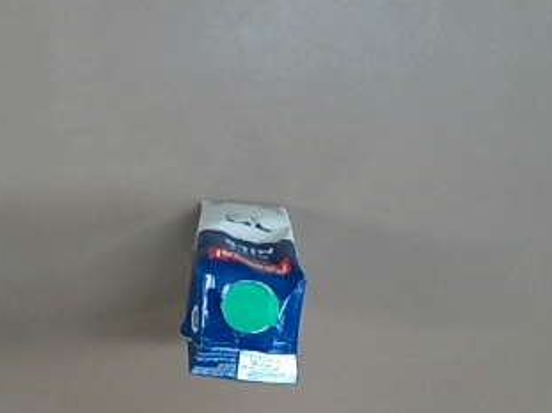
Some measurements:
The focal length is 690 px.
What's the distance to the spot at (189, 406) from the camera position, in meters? 0.637
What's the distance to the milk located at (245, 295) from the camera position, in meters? 0.420
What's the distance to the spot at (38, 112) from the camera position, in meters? 0.580
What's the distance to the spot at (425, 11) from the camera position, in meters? 0.601
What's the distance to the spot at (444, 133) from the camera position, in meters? 0.619
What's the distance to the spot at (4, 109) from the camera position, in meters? 0.577
